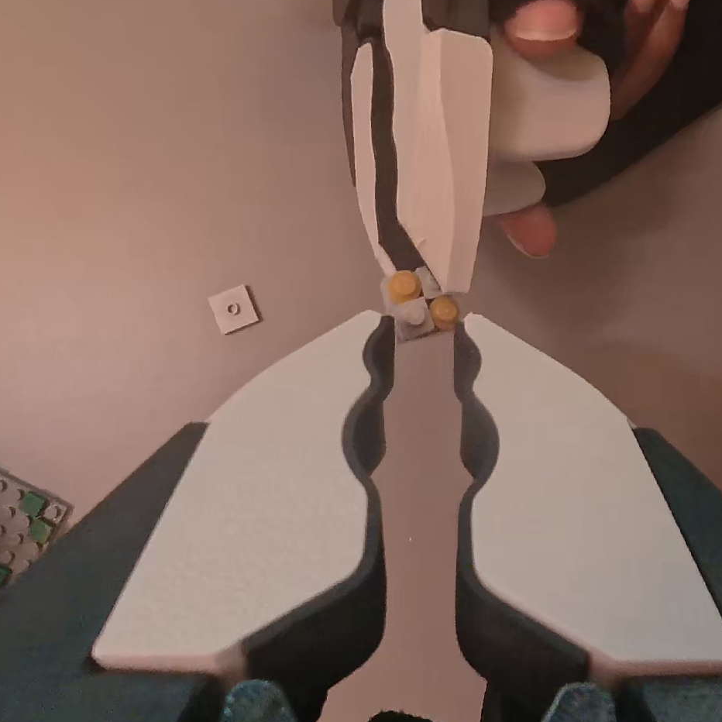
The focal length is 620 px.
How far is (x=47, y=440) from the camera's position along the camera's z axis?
274 millimetres

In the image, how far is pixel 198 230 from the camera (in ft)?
0.88

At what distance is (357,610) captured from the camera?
2.77 inches

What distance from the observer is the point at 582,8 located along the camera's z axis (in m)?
0.14

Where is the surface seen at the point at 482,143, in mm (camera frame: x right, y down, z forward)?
(28, -48, 137)

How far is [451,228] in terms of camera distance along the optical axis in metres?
0.14

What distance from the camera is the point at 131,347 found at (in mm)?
271

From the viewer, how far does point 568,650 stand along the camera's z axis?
62mm

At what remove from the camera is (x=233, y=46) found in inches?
10.59

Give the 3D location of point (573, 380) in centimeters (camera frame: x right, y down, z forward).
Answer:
(3.7, 0.3, 10.2)

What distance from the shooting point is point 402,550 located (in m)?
0.26

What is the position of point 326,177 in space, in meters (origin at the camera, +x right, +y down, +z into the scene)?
(-0.012, -0.077, 0.265)
